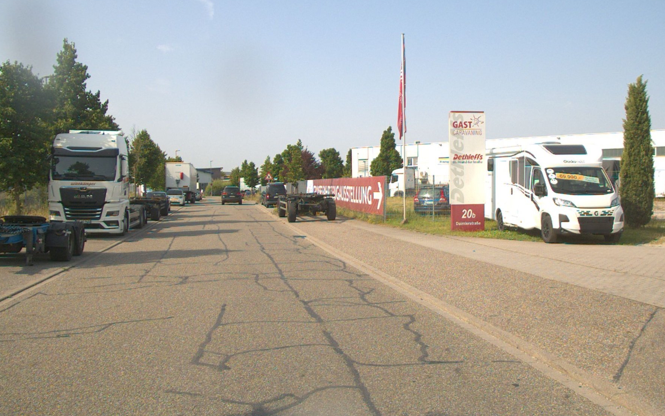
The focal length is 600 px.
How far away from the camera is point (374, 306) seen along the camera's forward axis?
8.56 m

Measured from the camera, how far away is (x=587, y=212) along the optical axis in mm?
15973

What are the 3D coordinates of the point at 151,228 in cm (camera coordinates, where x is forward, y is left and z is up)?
(2836, 842, -90)

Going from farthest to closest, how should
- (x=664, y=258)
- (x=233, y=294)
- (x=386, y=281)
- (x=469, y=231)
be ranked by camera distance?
(x=469, y=231), (x=664, y=258), (x=386, y=281), (x=233, y=294)

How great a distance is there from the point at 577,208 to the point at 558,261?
3799 mm

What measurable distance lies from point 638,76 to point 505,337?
17055mm

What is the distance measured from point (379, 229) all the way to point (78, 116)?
49.9 feet

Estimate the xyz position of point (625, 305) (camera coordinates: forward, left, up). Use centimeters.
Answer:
(784, -382, -121)

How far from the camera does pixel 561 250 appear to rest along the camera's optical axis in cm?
1425

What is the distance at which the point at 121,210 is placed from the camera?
22405 millimetres

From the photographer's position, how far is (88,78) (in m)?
28.5

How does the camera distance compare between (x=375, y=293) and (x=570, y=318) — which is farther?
(x=375, y=293)

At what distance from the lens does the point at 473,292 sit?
935 centimetres

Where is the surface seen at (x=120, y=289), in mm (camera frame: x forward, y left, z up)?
(10607, 3682, -1349)

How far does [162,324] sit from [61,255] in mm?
8766

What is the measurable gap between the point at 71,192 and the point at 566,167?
54.5 feet

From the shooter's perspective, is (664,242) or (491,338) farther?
(664,242)

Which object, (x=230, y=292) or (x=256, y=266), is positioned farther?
(x=256, y=266)

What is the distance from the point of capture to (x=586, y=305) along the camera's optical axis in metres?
7.92

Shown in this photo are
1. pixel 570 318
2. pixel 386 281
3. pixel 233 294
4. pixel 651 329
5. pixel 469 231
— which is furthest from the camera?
pixel 469 231

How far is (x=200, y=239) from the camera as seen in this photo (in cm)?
2102

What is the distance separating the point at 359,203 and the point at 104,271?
63.5 feet

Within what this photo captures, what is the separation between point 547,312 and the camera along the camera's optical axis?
25.2 feet
